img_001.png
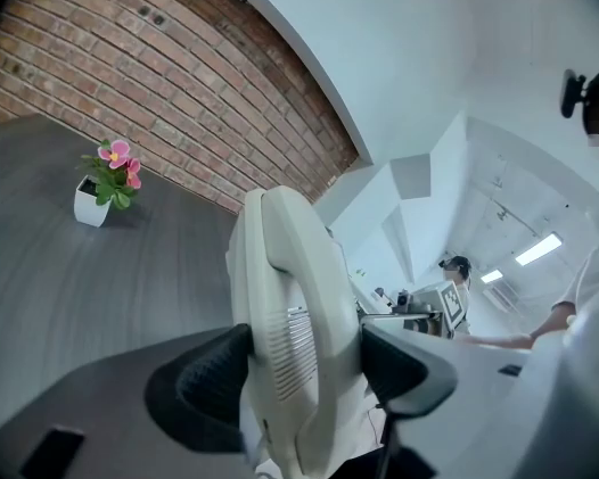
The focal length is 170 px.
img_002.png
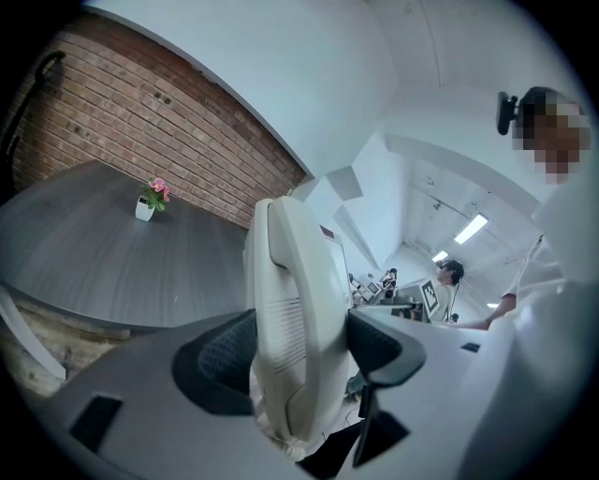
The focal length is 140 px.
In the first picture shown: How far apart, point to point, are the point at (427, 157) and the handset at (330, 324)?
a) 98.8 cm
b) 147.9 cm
a
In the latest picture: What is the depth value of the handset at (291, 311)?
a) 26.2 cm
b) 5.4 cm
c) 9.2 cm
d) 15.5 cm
c
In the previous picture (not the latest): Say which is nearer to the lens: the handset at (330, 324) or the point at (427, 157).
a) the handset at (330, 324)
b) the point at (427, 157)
a
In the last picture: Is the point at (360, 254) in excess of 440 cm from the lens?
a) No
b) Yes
a
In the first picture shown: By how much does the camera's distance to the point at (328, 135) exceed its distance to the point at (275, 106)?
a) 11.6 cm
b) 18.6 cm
b
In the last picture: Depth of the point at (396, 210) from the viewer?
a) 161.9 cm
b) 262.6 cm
b
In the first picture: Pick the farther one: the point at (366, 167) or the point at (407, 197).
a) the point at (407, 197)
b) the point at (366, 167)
a
